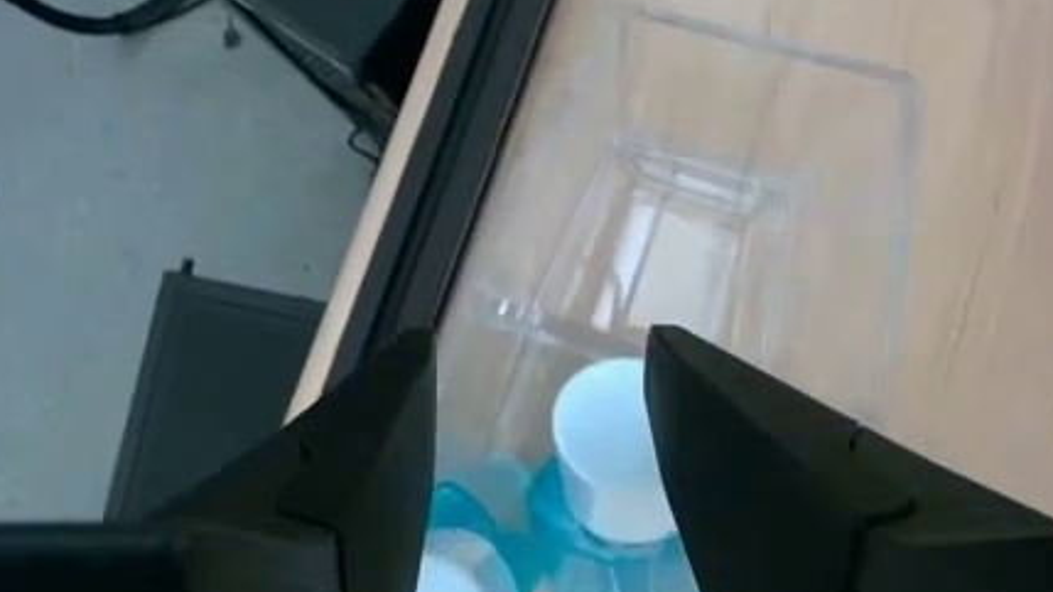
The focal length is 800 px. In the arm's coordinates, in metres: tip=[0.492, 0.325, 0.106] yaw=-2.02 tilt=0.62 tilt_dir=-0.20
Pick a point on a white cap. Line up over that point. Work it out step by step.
White cap: pixel (617, 502)
Where the gripper would land: (572, 381)
Gap right in the image ≈ 0.010 m
Gap up in the image ≈ -0.022 m
Image right, in the arm's axes = (cos(yaw), sin(yaw)) = (cos(-2.02), sin(-2.02)) = (-0.434, -0.901)
Image up, in the arm's axes = (-sin(yaw), cos(yaw)) = (0.901, -0.434)
Move = gap right · image right + gap up · image up = 0.010 · (-0.434, -0.901) + (-0.022) · (0.901, -0.434) = (-0.024, 0.001) m
New position = tip + move = (0.492, 0.325) + (-0.024, 0.001) = (0.468, 0.326) m
Distance to move = √((-0.024)² + 0.001²) = 0.024 m
Already lined up (within 0.02 m)? 0.024 ≥ 0.02, so no
